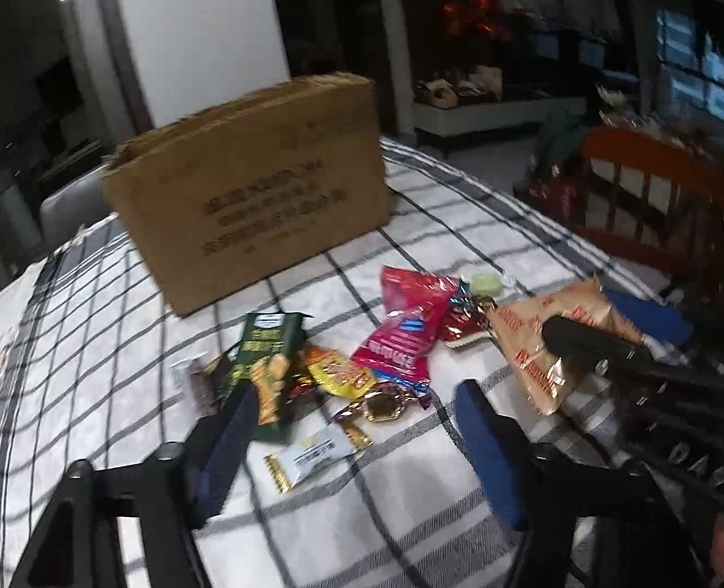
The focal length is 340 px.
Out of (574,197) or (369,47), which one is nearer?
(574,197)

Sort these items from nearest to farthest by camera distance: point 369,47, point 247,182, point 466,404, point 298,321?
point 466,404, point 298,321, point 247,182, point 369,47

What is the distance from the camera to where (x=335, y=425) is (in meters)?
0.19

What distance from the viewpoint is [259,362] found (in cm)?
20.5

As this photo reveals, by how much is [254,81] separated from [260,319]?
1.35 metres

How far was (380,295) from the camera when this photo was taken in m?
0.27

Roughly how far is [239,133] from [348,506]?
253 millimetres

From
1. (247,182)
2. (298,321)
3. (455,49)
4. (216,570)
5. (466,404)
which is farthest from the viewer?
(455,49)

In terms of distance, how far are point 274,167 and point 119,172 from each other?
122 mm

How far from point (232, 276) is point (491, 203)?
0.28 m

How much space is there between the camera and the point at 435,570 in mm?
124

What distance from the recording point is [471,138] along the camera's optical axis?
2.36 metres

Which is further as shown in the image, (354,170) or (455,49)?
(455,49)

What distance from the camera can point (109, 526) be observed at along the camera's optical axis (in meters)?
0.05

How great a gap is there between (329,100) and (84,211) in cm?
67.9

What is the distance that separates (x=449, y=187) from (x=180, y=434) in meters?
0.38

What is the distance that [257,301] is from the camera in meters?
0.29

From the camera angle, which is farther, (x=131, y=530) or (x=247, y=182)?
(x=247, y=182)

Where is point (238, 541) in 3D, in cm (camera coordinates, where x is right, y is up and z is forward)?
(-6.8, -13.7, 14.4)

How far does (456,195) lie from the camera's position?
0.38 m

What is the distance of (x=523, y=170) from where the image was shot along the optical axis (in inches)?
80.37

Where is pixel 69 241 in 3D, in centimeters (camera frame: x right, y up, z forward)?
(-63.0, 11.6, 52.9)

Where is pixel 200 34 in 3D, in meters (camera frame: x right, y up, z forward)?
(-0.623, 1.011, 0.927)
